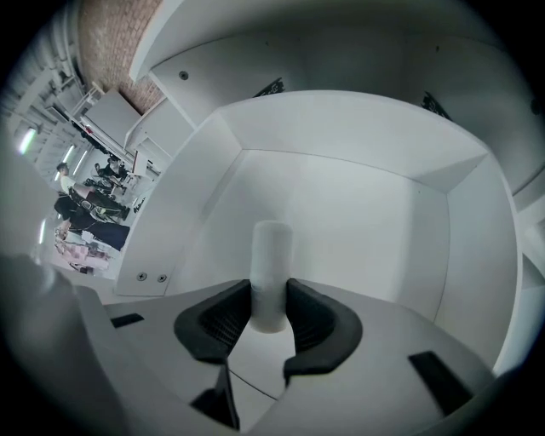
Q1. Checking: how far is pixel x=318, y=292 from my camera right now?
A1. It's roughly 77 mm from the lens.

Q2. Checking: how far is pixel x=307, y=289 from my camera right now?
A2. It's roughly 82 mm from the lens.

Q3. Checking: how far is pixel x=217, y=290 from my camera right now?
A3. It's roughly 80 mm from the lens.

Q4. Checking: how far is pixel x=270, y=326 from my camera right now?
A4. It's roughly 96 mm from the lens.

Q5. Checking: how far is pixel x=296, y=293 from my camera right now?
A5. It's roughly 88 mm from the lens.

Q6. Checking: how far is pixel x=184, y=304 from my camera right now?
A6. It's roughly 55 mm from the lens.

